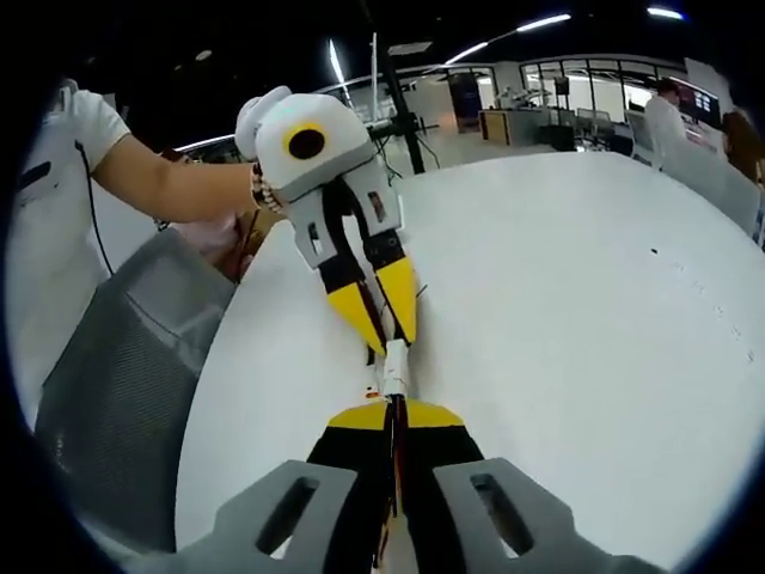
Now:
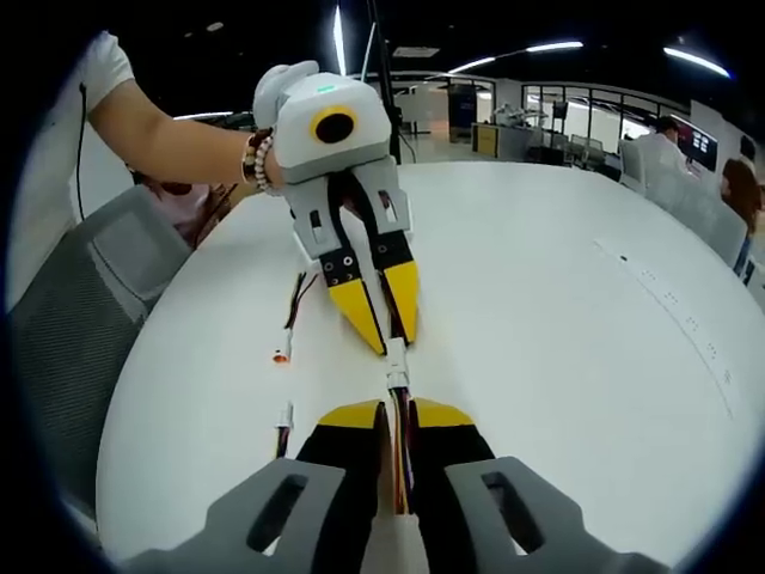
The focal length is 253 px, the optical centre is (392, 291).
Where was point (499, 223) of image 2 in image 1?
[538, 228]
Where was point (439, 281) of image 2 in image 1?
[499, 300]
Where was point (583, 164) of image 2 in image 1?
[594, 137]
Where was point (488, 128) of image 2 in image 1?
[494, 114]
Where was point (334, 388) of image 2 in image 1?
hidden
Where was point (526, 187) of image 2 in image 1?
[553, 181]
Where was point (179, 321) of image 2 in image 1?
[242, 363]
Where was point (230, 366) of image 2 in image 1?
[314, 407]
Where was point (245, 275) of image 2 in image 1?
[303, 309]
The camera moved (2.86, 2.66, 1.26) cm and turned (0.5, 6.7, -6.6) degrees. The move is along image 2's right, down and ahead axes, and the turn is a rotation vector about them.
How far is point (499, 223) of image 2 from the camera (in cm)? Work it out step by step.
Match in image 1: (538, 228)
Lens distortion: too large to triangulate
Depth by eye ≈ 28.5 cm
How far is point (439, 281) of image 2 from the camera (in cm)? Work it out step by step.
Match in image 1: (499, 300)
Lens distortion: small
With the camera's turn undone = (499, 300) rotated by (-0.5, -6.7, 6.6) degrees = (464, 312)
Disparity in y = 312 - 281 = 31 px
Pixels from centre = 312 - 291 = 21 px
Depth = (focal length × move down - pixels from centre × move ahead) / disparity = (253 × 2.66 - 21 × 1.26) / 31 = (672.98 - 26.46) / 31 = 646.52 / 31 = 20.9 cm
